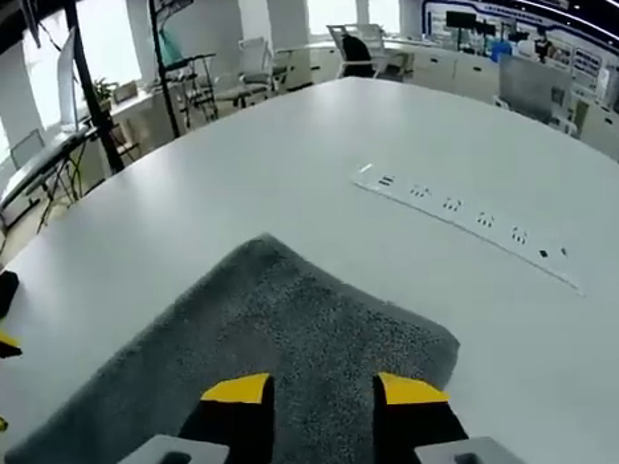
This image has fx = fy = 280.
1. Say how far the towel @ (275, 328) is from the white power strip @ (461, 215).
approx 22 centimetres
2. What's the depth to the white power strip @ (461, 215)?
Somewhere near 27 centimetres.
3. Is the separation between the surface at (452, 142) and the camera under 100 centimetres? Return a boolean.
True
4. The towel @ (275, 328) is less than 10 centimetres from camera, true? Return a boolean.
False
5. How much distance separates the camera from the surface at (456, 333)?
17 centimetres or so.
6. Looking from the camera, how much further away is the surface at (261, 215) than the surface at (375, 338)?
The gap is 13 centimetres.
7. Depth reading at the surface at (420, 150)?
About 39 centimetres.
